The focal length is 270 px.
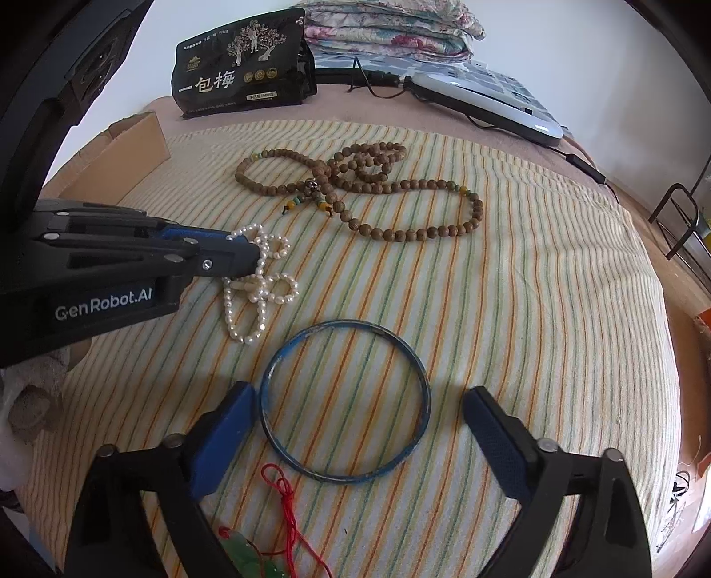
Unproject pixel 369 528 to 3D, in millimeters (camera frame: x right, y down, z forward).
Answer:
(5, 83, 79)

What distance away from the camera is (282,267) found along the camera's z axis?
5.39 inches

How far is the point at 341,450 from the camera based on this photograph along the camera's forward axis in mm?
96

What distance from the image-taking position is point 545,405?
0.333ft

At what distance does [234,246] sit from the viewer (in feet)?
0.381

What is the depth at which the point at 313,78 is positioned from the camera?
0.944 feet

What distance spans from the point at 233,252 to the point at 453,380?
0.111 metres

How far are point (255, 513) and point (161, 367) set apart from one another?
8.2 cm

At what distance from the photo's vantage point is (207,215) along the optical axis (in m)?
0.159

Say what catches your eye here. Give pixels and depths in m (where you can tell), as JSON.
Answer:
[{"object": "red cord", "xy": [284, 494]}, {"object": "striped cloth", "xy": [533, 311], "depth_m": 0.126}, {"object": "blue bangle", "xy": [345, 402]}, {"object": "cardboard box", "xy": [133, 147]}, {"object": "green pendant", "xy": [242, 553]}]

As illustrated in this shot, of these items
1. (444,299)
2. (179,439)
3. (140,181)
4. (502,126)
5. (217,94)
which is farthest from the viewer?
(217,94)

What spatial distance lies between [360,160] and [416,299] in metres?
0.112

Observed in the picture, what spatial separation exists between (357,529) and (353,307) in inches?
3.81

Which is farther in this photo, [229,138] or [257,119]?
[257,119]

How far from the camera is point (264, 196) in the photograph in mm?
167

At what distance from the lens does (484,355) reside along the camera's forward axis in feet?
0.378

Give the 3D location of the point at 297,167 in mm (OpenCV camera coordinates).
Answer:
(-46, -107, 185)

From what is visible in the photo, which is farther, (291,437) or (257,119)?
(257,119)
